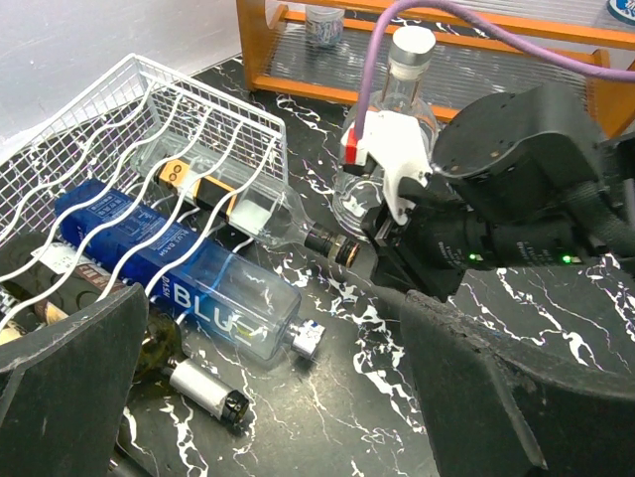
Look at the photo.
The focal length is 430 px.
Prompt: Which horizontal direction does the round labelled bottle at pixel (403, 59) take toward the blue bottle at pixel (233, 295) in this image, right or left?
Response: left

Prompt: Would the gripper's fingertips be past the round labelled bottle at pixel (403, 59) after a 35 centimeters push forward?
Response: Yes.

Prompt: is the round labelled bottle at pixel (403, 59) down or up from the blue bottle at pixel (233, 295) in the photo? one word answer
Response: up

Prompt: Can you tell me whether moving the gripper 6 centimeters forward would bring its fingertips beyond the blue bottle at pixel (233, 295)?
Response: No.

